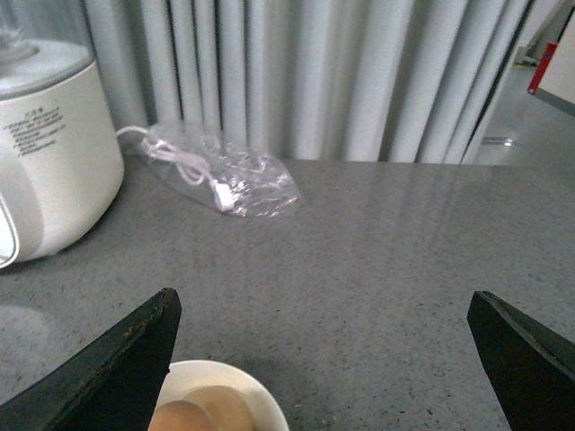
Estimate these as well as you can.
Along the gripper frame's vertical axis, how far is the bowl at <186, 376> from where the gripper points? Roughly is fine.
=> Down by 13 cm.
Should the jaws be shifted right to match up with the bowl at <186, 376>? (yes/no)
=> No.
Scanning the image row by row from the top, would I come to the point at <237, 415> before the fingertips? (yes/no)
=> No.
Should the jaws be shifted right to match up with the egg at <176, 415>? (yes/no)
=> No.
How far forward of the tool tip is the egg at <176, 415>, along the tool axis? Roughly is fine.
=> 3 cm.
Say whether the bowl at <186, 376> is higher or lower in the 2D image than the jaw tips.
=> Lower.
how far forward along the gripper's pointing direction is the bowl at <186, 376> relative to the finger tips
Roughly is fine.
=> 7 cm.
